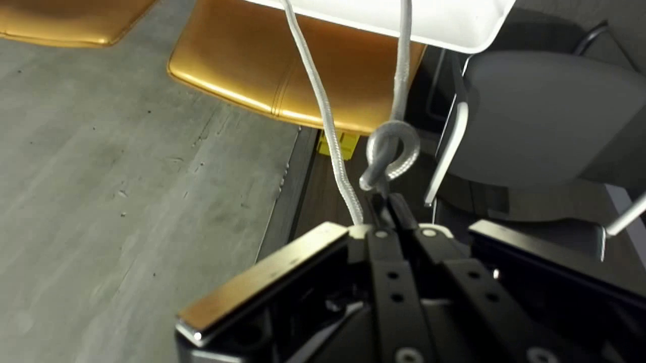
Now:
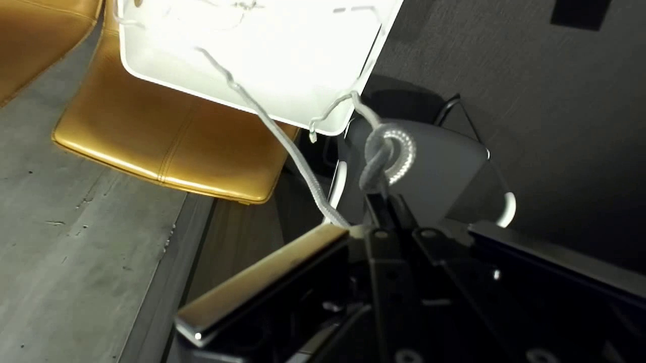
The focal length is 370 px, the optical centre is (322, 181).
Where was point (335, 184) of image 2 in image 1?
[452, 129]
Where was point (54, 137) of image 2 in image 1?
[169, 69]
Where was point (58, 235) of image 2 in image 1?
[178, 171]
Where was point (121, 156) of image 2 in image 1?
[235, 87]
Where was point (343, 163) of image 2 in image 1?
[463, 104]
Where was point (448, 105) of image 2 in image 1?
[590, 35]
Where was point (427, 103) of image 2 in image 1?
[563, 35]
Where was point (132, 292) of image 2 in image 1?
[252, 230]
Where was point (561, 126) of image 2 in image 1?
out of view
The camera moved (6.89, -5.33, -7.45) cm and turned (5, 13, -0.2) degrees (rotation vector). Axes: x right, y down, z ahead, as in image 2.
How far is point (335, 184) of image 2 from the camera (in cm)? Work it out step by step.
Match in image 1: (452, 129)
Lens distortion: small
Corrected for the turn = (452, 129) rotated by (-5, -13, 0.2) degrees = (363, 164)
Disparity in x = 363 − 335 = 28 px
Pixels from centre = 363 − 322 = 41 px
Depth = (focal length × move right − pixels from centre × move ahead) / disparity = (370 × 6.89 − 41 × (-7.45)) / 28 = (2549.3 − (-305.45)) / 28 = 2854.75 / 28 = 102.0 cm
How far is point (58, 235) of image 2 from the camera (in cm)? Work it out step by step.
Match in image 1: (178, 171)
Lens distortion: small
Corrected for the turn = (178, 171) rotated by (-5, -13, 0.2) degrees = (70, 204)
Disparity in y = 204 − 235 = -31 px
Pixels from centre = 204 − 181 = 23 px
Depth = (focal length × move down − pixels from centre × move ahead) / disparity = (370 × (-5.33) − 23 × (-7.45)) / (-31) = (-1972.1 − (-171.35)) / (-31) = -1800.75 / (-31) = 58.1 cm
